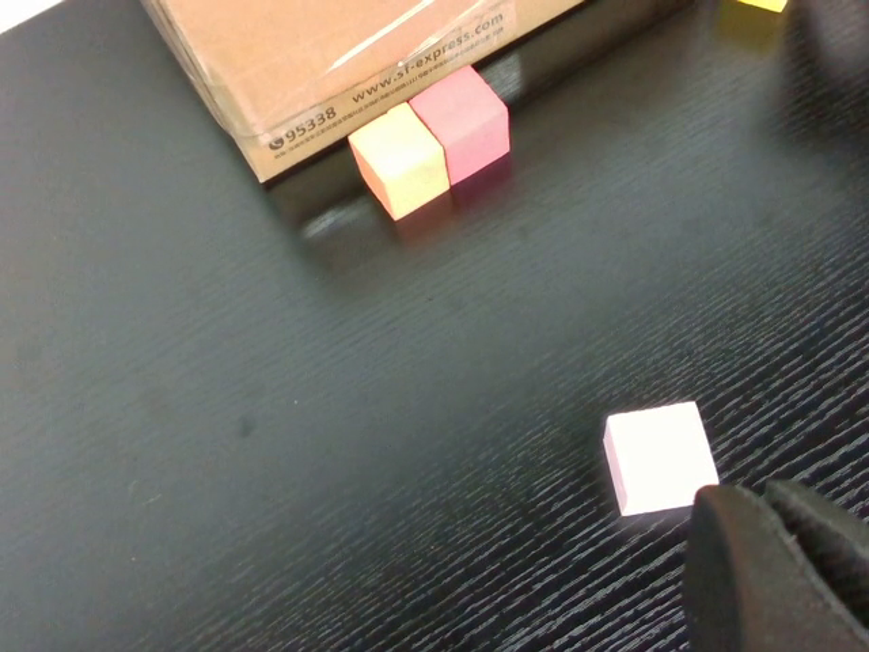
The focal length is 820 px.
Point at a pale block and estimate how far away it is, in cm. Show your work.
Position in the image: (657, 458)
Endpoints: (647, 410), (672, 508)
Span in pixels = √((672 − 647)² + (508 − 410)²) = 101 px
True span ≈ 4.1 cm
Distance = focal length × true span / span in pixels = 820 × 4.1 / 101 = 33.3 cm
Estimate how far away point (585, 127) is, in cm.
44.6
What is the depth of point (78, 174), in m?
0.480
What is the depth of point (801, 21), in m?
0.458
